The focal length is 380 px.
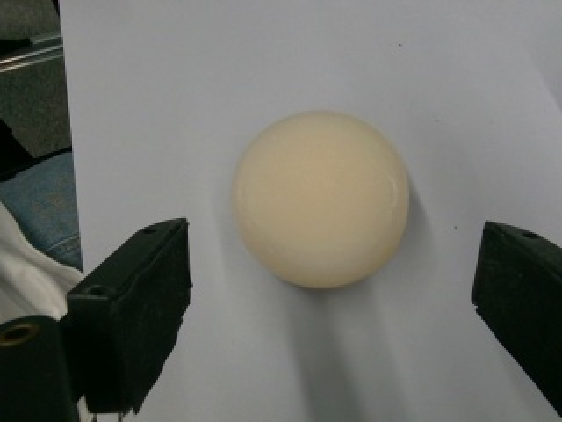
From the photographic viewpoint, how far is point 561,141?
164 mm

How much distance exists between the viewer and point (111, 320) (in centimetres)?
6.1

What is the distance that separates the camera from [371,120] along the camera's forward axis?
0.18 meters

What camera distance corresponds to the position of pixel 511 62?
180 millimetres

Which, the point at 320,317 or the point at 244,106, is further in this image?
the point at 244,106

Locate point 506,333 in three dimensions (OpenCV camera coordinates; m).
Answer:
(0.047, 0.026, 0.078)

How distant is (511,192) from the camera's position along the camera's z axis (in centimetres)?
15.9

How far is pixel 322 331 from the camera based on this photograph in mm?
151

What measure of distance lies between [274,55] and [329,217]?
11.2cm

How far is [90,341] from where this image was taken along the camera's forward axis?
0.203ft

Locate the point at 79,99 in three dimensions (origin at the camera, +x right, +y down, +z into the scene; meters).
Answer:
(-0.103, -0.058, 0.199)

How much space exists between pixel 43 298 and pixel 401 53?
0.27 meters

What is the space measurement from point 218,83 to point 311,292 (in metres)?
0.12

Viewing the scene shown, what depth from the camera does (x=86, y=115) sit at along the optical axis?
0.643 feet

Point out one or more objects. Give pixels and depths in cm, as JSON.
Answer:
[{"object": "soap", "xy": [320, 210], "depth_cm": 12.7}]

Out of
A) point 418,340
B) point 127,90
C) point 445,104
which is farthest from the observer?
point 127,90

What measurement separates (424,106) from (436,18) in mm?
54

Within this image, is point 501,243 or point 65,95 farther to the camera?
point 65,95
